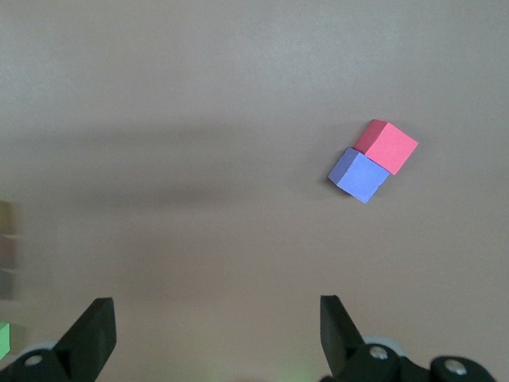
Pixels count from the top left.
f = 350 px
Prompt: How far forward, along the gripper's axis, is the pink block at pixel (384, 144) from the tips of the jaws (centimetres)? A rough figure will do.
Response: The pink block at pixel (384, 144): 37 centimetres.

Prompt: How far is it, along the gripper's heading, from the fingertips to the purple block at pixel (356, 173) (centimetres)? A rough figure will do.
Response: Roughly 37 centimetres.

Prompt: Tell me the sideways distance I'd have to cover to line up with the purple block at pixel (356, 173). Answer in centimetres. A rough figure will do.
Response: It's 19 centimetres to the right.

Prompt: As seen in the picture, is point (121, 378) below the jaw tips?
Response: Yes.

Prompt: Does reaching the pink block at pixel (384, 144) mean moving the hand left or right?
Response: Right for the pink block at pixel (384, 144).

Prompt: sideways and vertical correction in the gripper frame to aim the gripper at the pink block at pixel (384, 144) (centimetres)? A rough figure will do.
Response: You'd move 23 centimetres to the right and 6 centimetres up.

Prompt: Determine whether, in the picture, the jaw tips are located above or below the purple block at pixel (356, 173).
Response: The jaw tips appear below the purple block at pixel (356, 173) in the picture.

